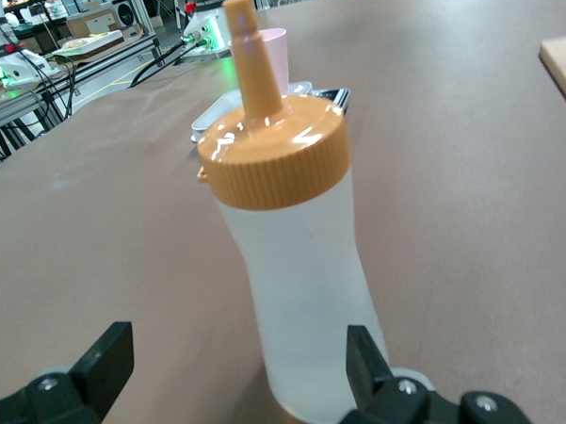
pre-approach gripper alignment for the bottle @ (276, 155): Right: 0.01 metres, up: 0.08 metres.
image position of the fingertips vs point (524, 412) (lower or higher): Higher.
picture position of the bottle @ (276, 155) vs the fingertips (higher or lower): Higher.
